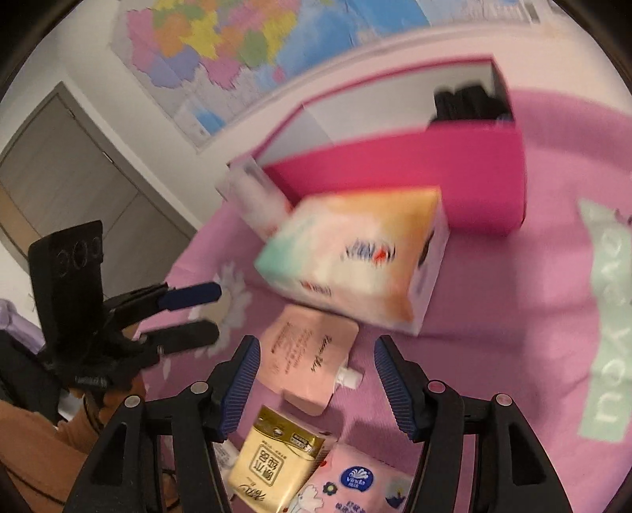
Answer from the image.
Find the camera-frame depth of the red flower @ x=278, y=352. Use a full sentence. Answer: I'd need a view that shows the red flower, and this one doesn't.
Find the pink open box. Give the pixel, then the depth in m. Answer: x=454, y=173, 0.123 m
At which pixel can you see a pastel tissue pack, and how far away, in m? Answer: x=355, y=260, 0.134 m
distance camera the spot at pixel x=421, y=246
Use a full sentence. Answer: Measured from the camera, the spot at pixel x=421, y=246 is 0.123 m away.
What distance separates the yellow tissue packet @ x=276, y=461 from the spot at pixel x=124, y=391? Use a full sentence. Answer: In the real scene, the yellow tissue packet @ x=276, y=461 and the spot at pixel x=124, y=391 are separated by 0.098 m, point to point.
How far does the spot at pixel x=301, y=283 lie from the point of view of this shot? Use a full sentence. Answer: From the viewpoint of this photo, the spot at pixel x=301, y=283 is 0.163 m away.
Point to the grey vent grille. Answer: I can't spot any grey vent grille.
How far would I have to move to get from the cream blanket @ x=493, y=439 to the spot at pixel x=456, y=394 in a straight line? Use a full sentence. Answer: This image doesn't seem to have a cream blanket in it.
